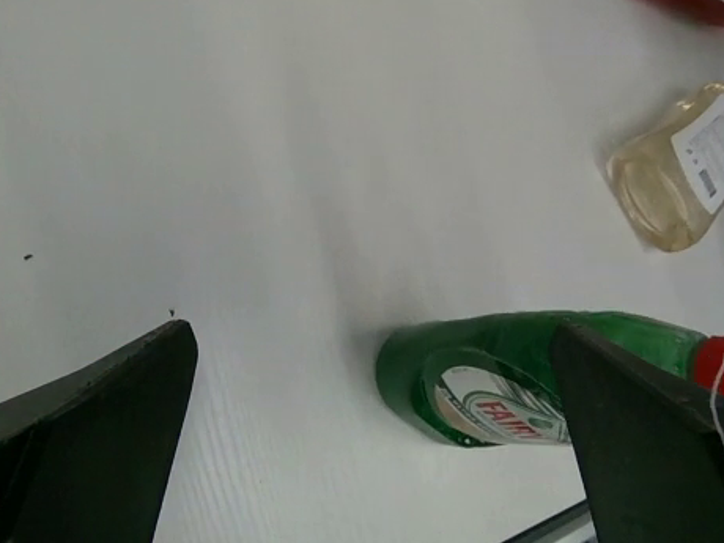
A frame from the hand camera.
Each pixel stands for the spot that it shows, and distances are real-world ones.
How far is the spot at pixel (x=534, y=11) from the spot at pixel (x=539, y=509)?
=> 0.358 meters.
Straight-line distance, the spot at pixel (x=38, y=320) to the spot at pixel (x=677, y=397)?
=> 0.264 meters.
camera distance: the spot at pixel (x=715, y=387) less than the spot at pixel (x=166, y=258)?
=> Yes.
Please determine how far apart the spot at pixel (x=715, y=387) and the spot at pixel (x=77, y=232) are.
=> 0.270 meters.
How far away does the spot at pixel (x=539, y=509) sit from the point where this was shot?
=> 0.383 meters.
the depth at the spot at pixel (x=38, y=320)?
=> 0.275 meters.
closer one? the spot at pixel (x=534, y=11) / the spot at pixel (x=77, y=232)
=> The spot at pixel (x=77, y=232).
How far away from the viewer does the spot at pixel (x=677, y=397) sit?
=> 0.096 meters.
